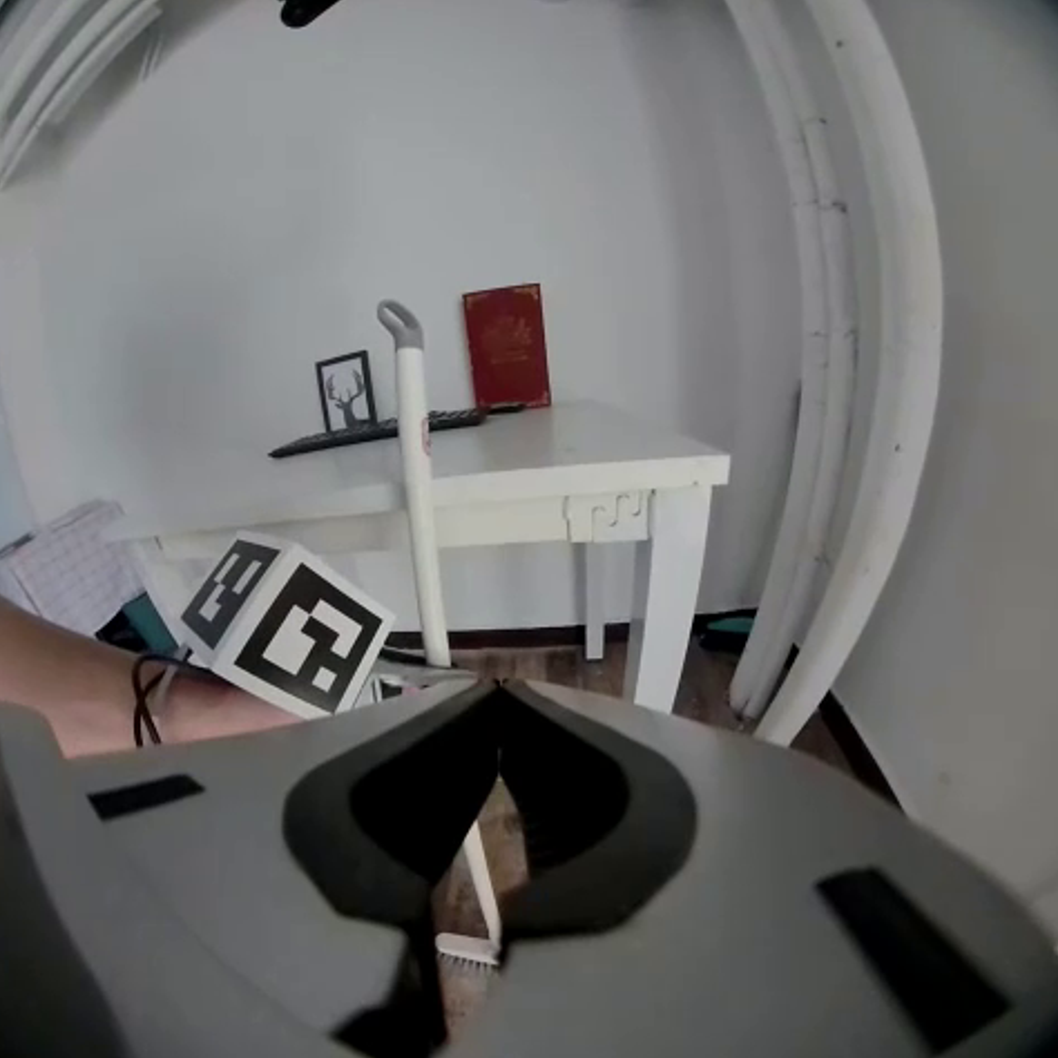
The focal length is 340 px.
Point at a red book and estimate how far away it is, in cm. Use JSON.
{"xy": [501, 318], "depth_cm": 67.4}
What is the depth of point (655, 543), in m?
0.271
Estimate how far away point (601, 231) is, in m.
0.609
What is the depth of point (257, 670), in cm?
11.6
